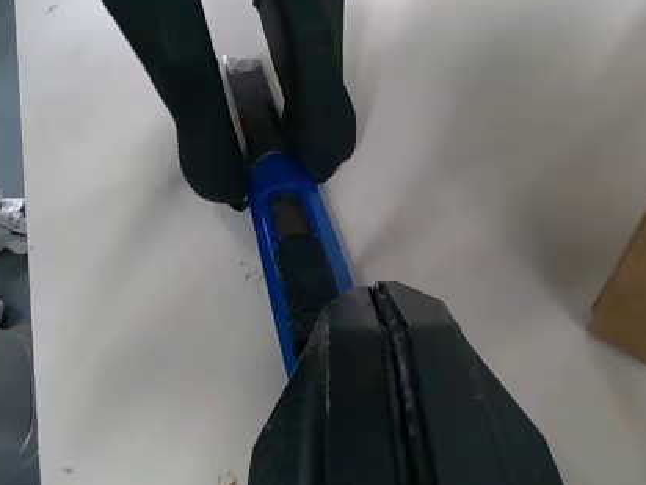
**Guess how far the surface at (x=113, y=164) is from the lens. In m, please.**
That's 0.148 meters.

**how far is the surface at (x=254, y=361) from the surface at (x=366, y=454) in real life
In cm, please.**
Just about 5.7 centimeters.

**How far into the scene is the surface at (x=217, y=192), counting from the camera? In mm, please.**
The surface at (x=217, y=192) sits about 127 millimeters away.

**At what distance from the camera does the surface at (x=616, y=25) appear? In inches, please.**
6.0 inches from the camera.

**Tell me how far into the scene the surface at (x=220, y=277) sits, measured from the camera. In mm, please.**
The camera is 126 millimeters from the surface at (x=220, y=277).

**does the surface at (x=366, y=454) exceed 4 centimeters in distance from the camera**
Yes

